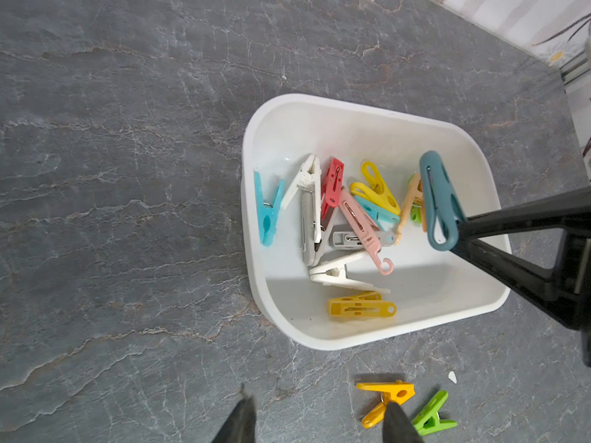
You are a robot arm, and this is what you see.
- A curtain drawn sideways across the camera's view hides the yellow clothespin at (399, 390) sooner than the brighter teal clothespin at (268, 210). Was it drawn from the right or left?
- Right
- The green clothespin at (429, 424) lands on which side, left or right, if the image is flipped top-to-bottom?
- Right
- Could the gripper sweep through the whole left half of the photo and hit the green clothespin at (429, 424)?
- No
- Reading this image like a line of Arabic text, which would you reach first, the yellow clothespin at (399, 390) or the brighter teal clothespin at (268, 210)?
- The yellow clothespin
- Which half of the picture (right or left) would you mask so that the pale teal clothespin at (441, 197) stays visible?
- Left
